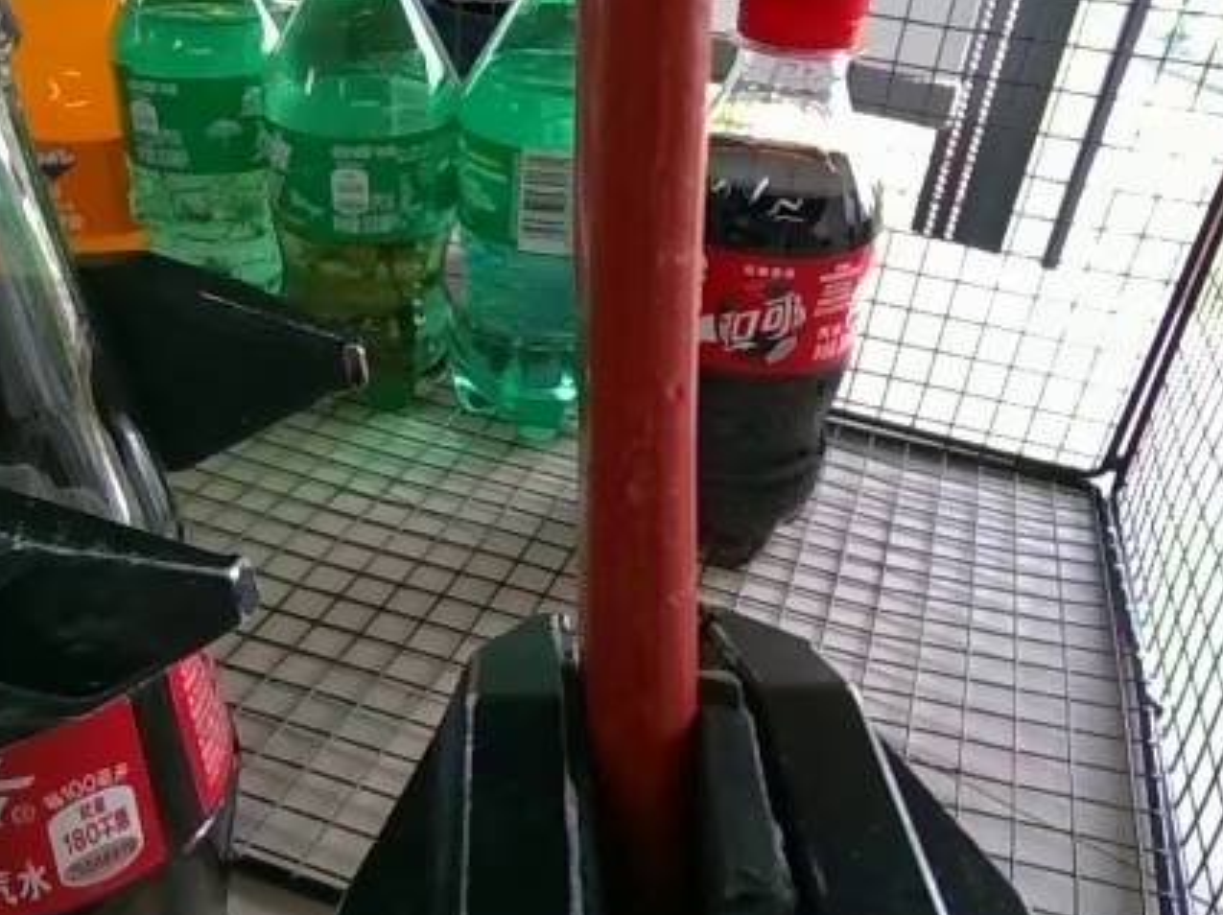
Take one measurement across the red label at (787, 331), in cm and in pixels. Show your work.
Physical size ≈ 3.0 cm
Opposite edges: (787, 257), (787, 375)
Apparent size = 375 - 257 = 118 px
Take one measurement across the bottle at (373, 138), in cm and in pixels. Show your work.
Physical size ≈ 5.5 cm
Opposite edges: (269, 133), (455, 142)
Apparent size = sqrt((455 - 269)^2 + (142 - 133)^2) = 186 px
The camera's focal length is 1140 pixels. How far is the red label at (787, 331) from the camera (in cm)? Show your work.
Distance = focal length * physical size / apparent size = 1140 * 3.0 / 118 = 29.0 cm
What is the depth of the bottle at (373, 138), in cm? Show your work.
Distance = focal length * physical size / apparent size = 1140 * 5.5 / 186 = 33.7 cm
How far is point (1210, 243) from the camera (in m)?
0.32
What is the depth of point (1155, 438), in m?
0.37
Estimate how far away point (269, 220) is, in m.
0.38
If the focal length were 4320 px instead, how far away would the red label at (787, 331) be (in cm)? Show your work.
Distance = focal length * physical size / apparent size = 4320 * 3.0 / 118 = 109.8 cm
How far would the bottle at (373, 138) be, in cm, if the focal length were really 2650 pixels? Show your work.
Distance = focal length * physical size / apparent size = 2650 * 5.5 / 186 = 78.4 cm
